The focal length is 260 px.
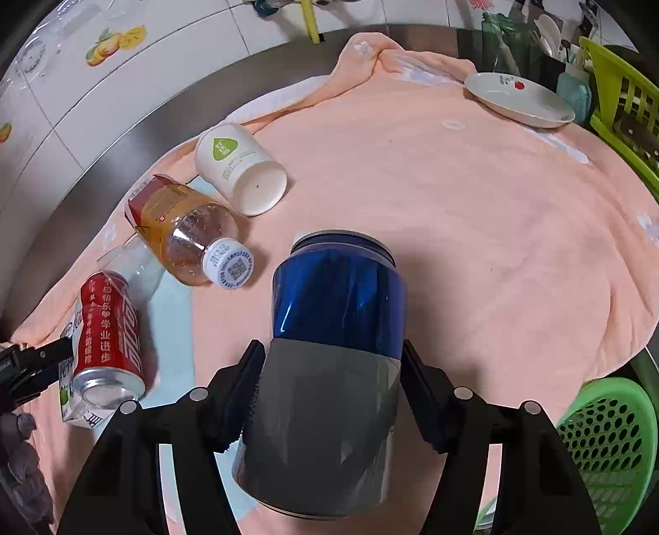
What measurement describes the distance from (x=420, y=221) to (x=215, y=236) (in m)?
0.143

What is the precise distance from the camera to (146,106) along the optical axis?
255mm

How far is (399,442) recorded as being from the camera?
105 mm

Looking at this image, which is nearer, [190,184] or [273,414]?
[273,414]

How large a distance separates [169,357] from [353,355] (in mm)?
165

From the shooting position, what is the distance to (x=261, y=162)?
187 mm

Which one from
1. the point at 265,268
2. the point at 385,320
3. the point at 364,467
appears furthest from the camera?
the point at 265,268

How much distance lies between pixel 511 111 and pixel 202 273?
1.295 ft

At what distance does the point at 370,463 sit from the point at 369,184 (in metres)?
0.199

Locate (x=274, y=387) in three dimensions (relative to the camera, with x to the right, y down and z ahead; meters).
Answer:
(-0.018, 0.039, 0.075)

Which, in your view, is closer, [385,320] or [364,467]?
[364,467]

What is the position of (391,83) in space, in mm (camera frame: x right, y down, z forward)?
(108, -325, 355)

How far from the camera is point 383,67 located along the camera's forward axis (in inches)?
15.13

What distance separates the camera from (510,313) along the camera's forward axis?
125 millimetres

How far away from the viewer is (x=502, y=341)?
118 millimetres

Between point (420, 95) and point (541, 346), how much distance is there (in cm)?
36.0

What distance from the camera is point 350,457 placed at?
0.061 m

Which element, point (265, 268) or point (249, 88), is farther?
point (249, 88)

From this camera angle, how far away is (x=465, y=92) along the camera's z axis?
28.3cm

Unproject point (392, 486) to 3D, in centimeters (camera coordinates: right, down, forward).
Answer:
(3.2, 11.1, 9.2)

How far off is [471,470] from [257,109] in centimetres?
42.0

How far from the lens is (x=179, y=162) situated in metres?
0.310

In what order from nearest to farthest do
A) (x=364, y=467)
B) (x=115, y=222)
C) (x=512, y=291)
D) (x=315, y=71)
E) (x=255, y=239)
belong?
(x=364, y=467), (x=512, y=291), (x=255, y=239), (x=115, y=222), (x=315, y=71)
